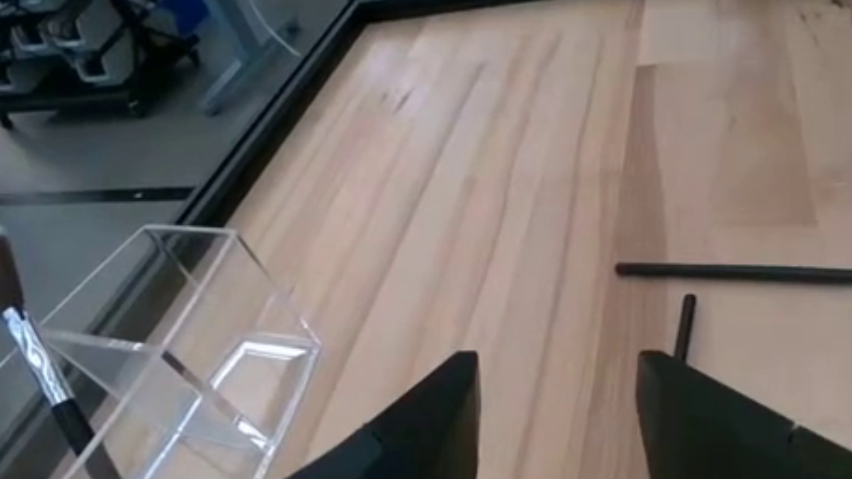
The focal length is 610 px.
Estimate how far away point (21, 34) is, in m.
2.282
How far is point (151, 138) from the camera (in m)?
2.311
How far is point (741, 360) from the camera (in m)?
0.239
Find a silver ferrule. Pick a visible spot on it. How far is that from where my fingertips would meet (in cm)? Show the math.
Where the fingertips would meet: at (564, 383), depth ≈ 11.0 cm
Silver ferrule: at (53, 386), depth ≈ 21.7 cm
Ahead = object depth - fingertip depth = 21.7 - 11.0 = 10.7 cm
Right of the fingertips ≈ -17.5 cm
Down from the fingertips ≈ 2.0 cm
Straight-line distance = √(ahead² + right² + down²) = √(10.7² + (-17.5)² + 2.0²) = 20.6 cm
